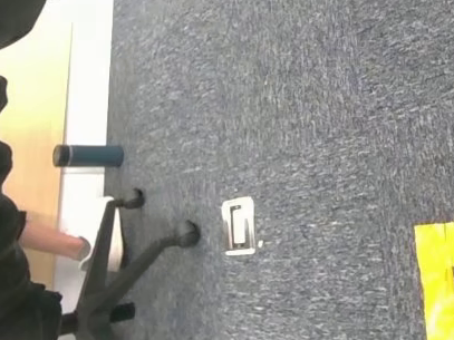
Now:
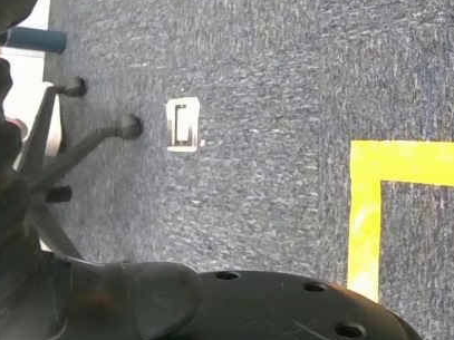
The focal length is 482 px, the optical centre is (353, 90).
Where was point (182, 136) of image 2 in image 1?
[239, 238]
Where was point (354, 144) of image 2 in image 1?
[418, 229]
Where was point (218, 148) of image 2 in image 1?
[276, 248]
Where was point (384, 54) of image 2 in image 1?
[436, 129]
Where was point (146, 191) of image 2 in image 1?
[208, 300]
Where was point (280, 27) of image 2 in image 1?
[326, 115]
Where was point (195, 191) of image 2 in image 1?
[257, 296]
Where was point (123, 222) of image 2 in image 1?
[187, 337]
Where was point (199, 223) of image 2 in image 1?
[264, 332]
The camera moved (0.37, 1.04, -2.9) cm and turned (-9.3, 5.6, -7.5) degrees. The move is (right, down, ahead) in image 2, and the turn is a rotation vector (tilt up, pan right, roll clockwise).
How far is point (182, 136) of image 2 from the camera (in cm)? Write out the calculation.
In image 1: (239, 238)
Lens distortion: small
With the camera's turn undone = (239, 238) rotated by (9.3, -5.6, 7.5) degrees = (179, 140)
Shift in y = 140 − 136 = 4 px, too small to triangulate
Depth by eye ≈ 132.2 cm
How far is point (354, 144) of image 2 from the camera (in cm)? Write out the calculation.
In image 1: (418, 229)
Lens distortion: small
With the camera's turn undone = (418, 229) rotated by (9.3, -5.6, 7.5) degrees = (356, 151)
Shift in y = 151 − 144 = 7 px, too small to triangulate
Depth by eye ≈ 90.1 cm
